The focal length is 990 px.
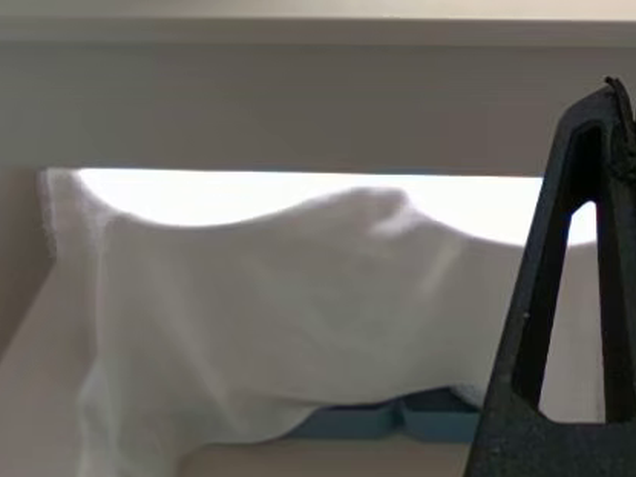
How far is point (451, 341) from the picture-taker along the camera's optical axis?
751mm

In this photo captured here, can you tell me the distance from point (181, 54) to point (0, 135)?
11.9 centimetres

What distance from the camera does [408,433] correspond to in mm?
865

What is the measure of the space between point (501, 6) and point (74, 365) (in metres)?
0.666

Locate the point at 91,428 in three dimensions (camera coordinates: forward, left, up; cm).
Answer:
(92.3, 18.5, -15.9)

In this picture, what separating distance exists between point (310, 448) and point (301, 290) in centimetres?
17.5

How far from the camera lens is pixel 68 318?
1037 millimetres

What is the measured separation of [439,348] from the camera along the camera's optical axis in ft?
2.505

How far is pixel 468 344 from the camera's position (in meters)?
0.752

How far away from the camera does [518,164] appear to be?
1.609 ft

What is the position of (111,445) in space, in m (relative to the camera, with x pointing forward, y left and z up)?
(0.893, 0.163, -0.169)

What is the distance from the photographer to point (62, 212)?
0.888 m

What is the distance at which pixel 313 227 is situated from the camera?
29.31 inches

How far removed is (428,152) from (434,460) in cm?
41.9

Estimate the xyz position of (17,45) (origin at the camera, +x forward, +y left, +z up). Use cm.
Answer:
(50.5, 13.7, 9.2)

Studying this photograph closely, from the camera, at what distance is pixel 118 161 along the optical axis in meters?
0.551
